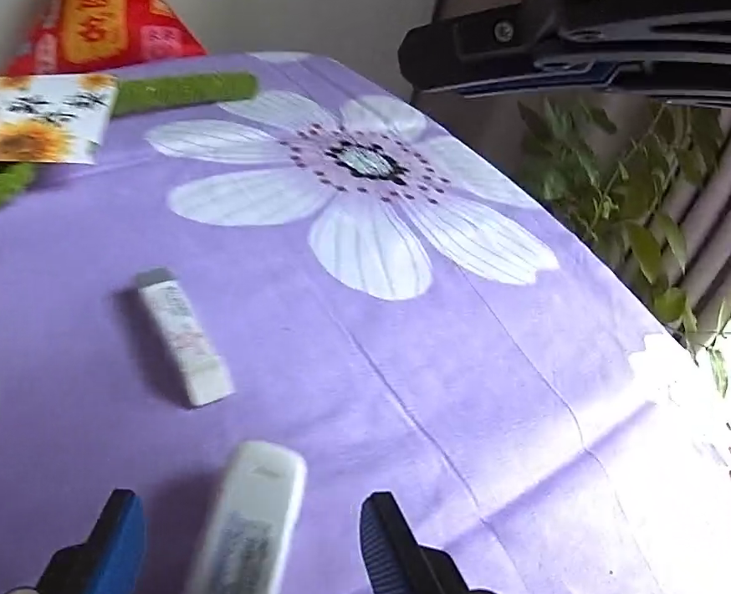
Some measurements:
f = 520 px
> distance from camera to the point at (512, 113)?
Roughly 81.7 centimeters.
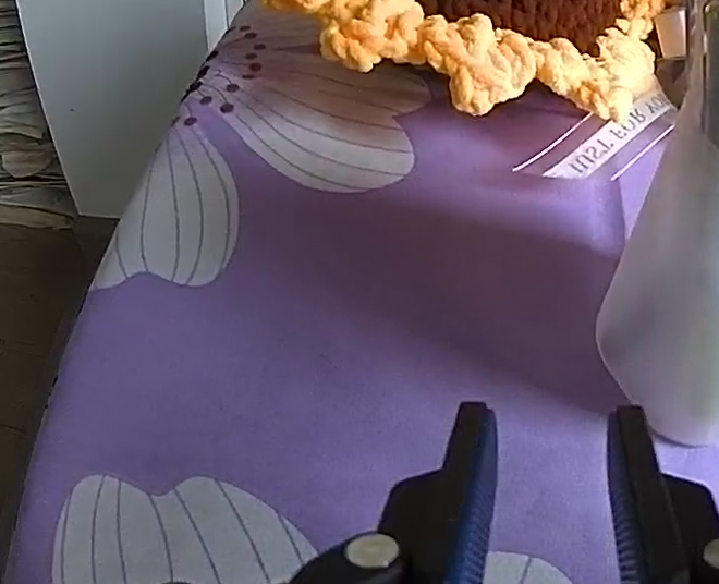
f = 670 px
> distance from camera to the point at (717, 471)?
Roughly 17.7 centimeters.
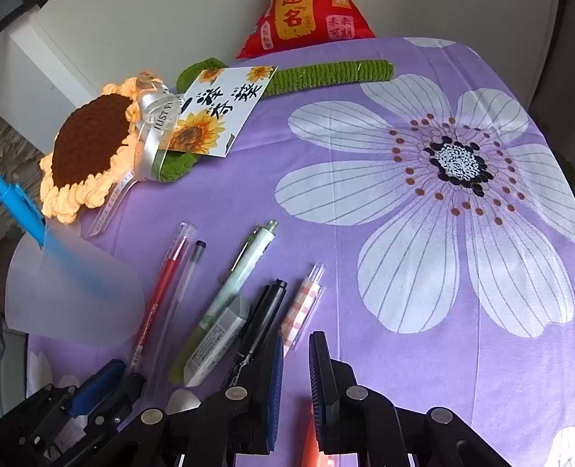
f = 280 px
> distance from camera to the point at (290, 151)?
Roughly 21.1 centimeters.
